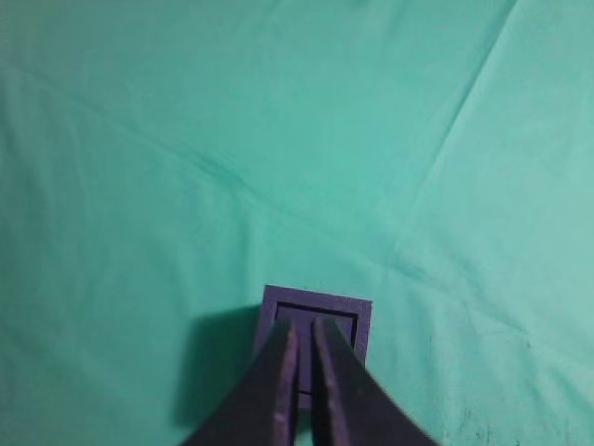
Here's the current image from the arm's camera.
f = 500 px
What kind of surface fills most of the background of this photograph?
The background is a green cloth with visible creases.
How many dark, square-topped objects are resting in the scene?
There is one such object.
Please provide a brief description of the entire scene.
A dark, purplish, box-like object with a square outline on its top rests on creased green fabric. Dark, blurred prongs, which appear to belong to a gripper, extend upward from the bottom edge and overlap the object. The rest of the fabric is largely empty.
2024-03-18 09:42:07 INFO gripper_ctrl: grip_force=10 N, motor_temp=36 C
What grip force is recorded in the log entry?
10 N
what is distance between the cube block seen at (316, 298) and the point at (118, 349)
8 inches.
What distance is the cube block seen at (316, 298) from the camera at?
14 inches.
